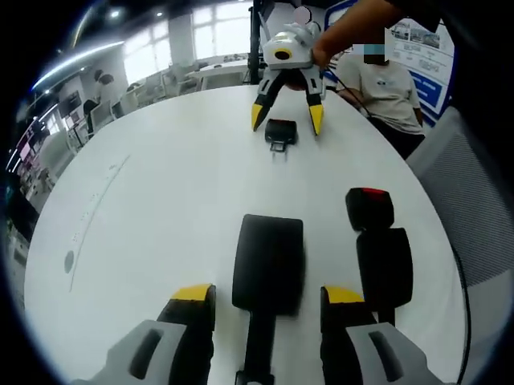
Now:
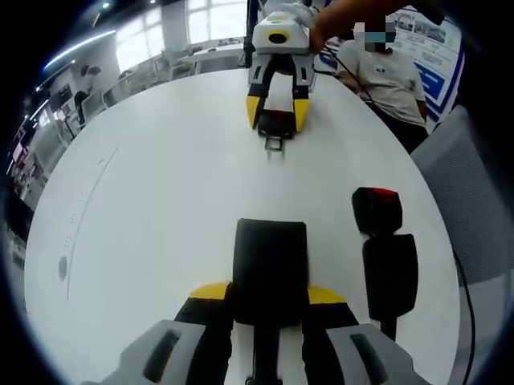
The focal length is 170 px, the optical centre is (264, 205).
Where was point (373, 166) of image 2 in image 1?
[368, 171]
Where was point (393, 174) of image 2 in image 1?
[388, 178]
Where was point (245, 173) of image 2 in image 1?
[248, 177]
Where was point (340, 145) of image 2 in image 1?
[337, 153]
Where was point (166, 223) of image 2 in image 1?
[175, 219]
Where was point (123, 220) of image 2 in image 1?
[133, 217]
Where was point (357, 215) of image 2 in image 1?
[350, 213]
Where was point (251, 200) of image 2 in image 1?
[253, 200]
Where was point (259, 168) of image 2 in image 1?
[260, 173]
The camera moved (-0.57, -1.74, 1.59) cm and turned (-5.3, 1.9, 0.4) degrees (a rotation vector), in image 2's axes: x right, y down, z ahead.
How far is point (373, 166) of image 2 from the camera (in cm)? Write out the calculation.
Match in image 1: (368, 171)
Lens distortion: too large to triangulate
Depth ≈ 20.3 cm
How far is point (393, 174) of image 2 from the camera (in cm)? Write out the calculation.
Match in image 1: (388, 178)
Lens distortion: too large to triangulate
Depth ≈ 19.9 cm
